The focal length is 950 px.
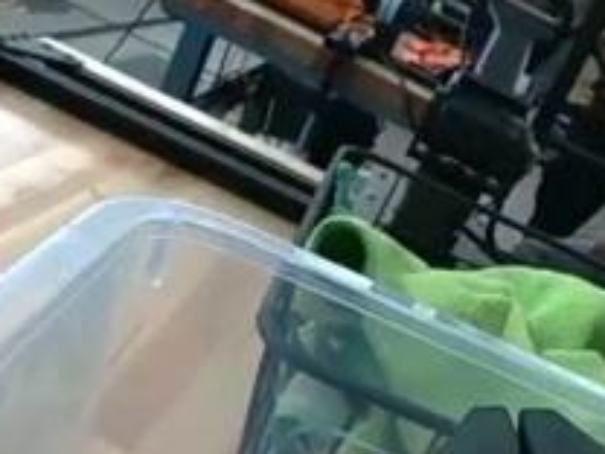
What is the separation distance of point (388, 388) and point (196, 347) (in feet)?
0.178

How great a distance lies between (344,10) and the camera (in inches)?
80.90

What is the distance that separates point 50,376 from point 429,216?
1.860 feet

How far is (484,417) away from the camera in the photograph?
0.098 metres

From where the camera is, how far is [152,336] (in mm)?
264

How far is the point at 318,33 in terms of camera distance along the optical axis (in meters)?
1.921

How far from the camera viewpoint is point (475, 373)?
0.839 ft

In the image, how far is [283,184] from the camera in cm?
81.0

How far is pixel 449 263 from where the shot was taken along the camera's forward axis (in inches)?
29.69

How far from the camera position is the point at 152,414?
26.8 cm

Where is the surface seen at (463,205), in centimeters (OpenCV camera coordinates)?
(13.0, -1.7, 74.3)

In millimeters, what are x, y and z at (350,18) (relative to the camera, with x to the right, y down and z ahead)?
(108, -431, 2006)

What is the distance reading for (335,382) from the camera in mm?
261

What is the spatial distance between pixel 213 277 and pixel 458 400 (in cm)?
7.6

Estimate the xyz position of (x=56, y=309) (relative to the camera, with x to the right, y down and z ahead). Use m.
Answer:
(-0.049, 0.017, 0.201)
